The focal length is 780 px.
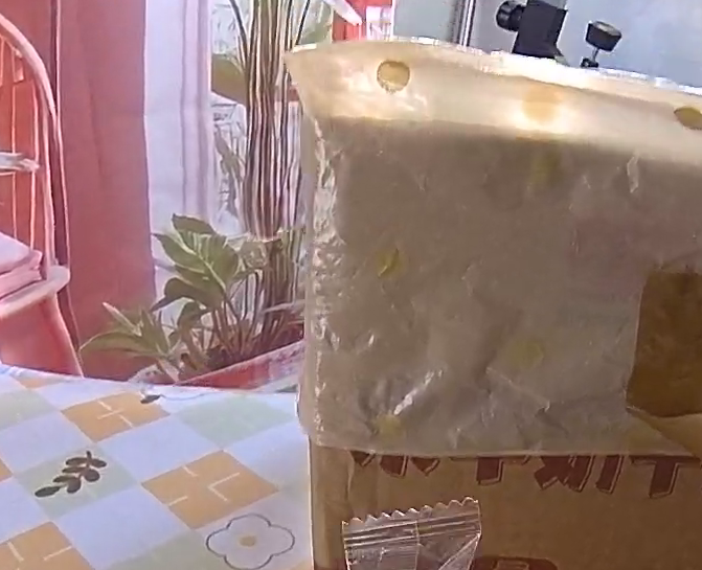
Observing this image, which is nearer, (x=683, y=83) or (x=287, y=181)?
(x=287, y=181)

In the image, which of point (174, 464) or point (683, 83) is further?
point (683, 83)

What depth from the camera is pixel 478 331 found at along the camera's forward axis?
0.247 m

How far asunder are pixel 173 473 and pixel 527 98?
0.293 meters

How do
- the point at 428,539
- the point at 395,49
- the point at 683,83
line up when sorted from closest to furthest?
the point at 428,539 < the point at 395,49 < the point at 683,83

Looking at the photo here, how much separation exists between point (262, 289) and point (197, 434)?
59.5cm

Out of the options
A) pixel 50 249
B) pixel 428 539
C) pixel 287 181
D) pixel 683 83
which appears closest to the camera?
pixel 428 539

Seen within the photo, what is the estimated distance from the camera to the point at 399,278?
0.245 m

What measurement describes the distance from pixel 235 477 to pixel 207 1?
25.15 inches

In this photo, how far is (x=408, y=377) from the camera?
0.257 m

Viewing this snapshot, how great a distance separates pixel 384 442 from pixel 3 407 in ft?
1.081

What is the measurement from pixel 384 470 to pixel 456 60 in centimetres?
14.2

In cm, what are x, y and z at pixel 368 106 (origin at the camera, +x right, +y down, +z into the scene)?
(0.5, -5.4, 22.9)

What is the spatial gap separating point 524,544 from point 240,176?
30.27 inches

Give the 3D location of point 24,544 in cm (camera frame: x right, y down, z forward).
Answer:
(-16.8, 12.4, 35.6)

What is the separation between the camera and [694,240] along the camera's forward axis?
0.223 metres

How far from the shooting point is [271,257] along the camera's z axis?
1.044 m

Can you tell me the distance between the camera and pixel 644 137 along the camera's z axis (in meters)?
0.213

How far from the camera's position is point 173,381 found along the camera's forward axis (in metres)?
0.976

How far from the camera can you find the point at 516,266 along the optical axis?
237 millimetres

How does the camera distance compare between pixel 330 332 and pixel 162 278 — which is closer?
pixel 330 332

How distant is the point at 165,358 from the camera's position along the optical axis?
38.09 inches

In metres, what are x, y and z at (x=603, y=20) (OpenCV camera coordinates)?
(0.460, -0.520, 1.375)
